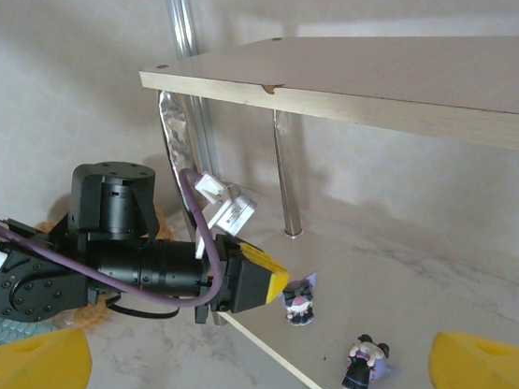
[request] To make the centring error on the figurine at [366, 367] worse, should the camera be rotated left or right?
[reply] left
[request] Suppose the robot wants the top board at [478, 90] to leave its view as fast as possible. Should it rotate the camera right or left?
[reply] left
[request] To bring the figurine within the gripper's grasp, should the gripper travel toward the camera image's left side?
[reply] no
